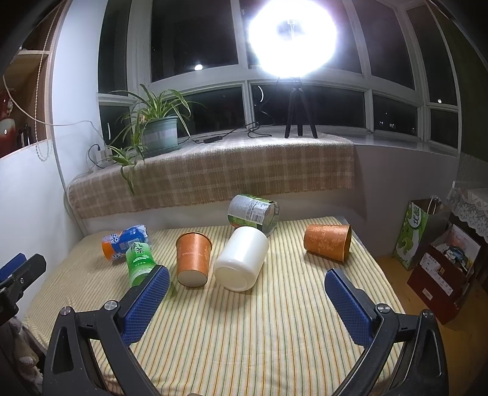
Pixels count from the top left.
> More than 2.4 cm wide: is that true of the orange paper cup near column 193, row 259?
yes
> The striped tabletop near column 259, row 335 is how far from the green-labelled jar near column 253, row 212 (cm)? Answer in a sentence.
As the crow flies, the green-labelled jar near column 253, row 212 to the striped tabletop near column 259, row 335 is 24.9 cm.
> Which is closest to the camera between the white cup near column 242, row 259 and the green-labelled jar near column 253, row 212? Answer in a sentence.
Between the white cup near column 242, row 259 and the green-labelled jar near column 253, row 212, the one closer to the camera is the white cup.
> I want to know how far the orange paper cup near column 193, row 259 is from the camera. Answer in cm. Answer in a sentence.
The orange paper cup near column 193, row 259 lies at roughly 29.6 cm from the camera.
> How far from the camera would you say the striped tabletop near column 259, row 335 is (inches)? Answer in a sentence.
In camera coordinates, the striped tabletop near column 259, row 335 has a depth of 8.5 in.
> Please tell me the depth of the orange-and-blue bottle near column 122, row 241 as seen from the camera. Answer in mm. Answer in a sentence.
Along the camera's viewing axis, the orange-and-blue bottle near column 122, row 241 is 364 mm out.
